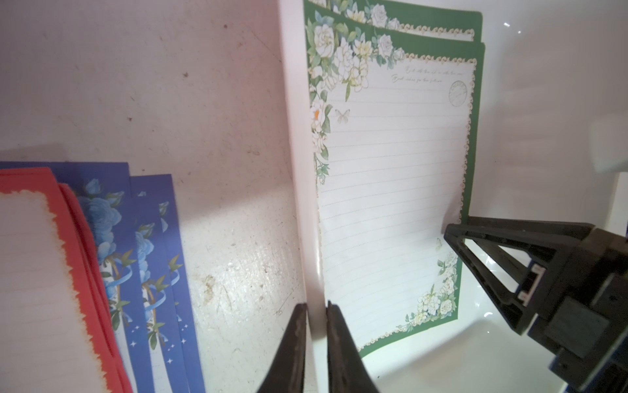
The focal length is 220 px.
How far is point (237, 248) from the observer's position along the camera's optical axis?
0.149m

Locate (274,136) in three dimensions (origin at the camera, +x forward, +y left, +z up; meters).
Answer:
(0.144, 0.027, 0.035)

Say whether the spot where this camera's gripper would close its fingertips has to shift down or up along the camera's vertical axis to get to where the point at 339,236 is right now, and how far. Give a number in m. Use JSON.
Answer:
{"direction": "up", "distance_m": 0.019}

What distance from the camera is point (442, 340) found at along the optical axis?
238 millimetres

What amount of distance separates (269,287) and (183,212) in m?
0.077

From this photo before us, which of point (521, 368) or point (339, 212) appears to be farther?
point (521, 368)

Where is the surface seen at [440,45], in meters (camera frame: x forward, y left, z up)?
(0.171, -0.098, 0.108)

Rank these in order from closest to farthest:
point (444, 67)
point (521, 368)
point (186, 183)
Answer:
point (186, 183) → point (444, 67) → point (521, 368)

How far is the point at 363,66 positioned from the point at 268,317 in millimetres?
184

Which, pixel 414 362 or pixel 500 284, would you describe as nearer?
pixel 500 284

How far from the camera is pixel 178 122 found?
125mm

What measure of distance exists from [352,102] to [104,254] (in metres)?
0.174

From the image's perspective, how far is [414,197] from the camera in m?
0.190

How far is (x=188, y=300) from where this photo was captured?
0.142 meters

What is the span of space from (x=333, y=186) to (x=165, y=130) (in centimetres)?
10.8

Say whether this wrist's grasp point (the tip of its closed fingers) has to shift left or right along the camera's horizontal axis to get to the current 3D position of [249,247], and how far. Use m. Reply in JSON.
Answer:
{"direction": "left", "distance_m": 0.045}

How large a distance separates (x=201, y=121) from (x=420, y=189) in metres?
0.174

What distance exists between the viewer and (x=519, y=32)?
0.625ft

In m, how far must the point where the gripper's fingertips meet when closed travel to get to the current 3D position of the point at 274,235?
0.071

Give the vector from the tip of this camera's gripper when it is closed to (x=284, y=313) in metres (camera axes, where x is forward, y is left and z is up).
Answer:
(0.075, 0.024, -0.036)

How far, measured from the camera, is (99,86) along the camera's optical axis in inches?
4.36

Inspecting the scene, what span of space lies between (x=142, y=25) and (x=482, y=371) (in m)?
0.369

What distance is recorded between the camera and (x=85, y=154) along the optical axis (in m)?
0.113

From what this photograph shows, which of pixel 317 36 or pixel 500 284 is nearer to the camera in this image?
pixel 317 36

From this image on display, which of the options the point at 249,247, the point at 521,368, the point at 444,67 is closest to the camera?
the point at 249,247

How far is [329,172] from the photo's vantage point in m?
0.157

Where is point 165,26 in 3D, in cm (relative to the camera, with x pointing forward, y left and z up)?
(11.6, 7.9, 8.2)
